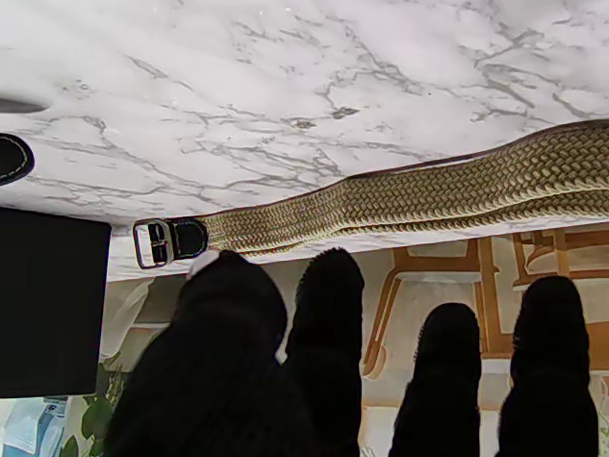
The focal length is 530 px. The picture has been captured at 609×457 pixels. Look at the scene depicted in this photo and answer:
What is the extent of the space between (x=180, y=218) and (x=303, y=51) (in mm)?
287

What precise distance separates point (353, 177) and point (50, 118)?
0.158m

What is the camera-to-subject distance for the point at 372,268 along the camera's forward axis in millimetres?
746

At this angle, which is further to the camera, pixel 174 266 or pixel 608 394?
pixel 174 266

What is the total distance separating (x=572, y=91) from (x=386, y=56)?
8.2 cm

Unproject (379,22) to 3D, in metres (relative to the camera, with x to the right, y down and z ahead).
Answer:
(0.026, -0.068, 0.178)

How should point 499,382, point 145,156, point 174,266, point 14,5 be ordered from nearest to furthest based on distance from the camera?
point 14,5 < point 145,156 < point 499,382 < point 174,266

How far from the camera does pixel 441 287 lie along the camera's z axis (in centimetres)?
68.3

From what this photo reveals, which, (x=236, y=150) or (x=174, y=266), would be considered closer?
(x=236, y=150)

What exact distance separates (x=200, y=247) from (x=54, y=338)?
0.134 m

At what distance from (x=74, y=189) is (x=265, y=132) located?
0.600 feet

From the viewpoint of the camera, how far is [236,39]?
19.8cm

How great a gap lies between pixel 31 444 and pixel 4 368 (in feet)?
5.432

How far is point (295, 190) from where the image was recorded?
0.369 m

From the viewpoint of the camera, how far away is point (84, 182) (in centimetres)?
38.3

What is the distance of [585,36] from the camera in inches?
6.68

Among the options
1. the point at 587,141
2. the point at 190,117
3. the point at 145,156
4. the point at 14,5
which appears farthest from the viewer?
the point at 145,156

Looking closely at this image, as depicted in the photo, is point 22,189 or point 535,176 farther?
point 22,189

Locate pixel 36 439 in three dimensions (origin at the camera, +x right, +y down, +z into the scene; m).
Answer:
(-0.834, 0.675, 1.845)

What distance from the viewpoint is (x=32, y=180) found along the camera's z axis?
38.5cm

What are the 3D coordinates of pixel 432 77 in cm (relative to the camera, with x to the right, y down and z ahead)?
(5.2, -6.1, 20.9)

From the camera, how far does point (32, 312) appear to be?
46.1cm

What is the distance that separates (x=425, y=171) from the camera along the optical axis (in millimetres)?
297
